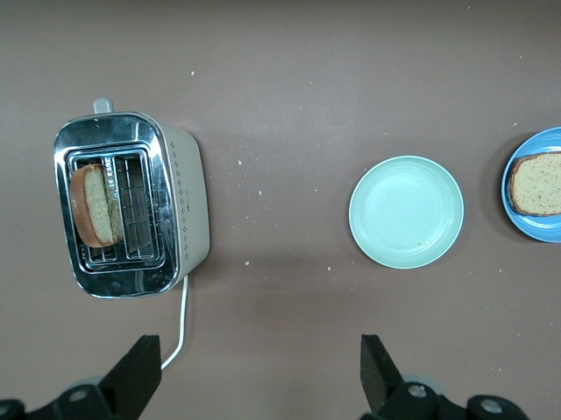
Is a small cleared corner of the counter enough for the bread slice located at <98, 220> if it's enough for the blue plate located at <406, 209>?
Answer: yes
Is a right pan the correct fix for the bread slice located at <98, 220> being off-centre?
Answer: no
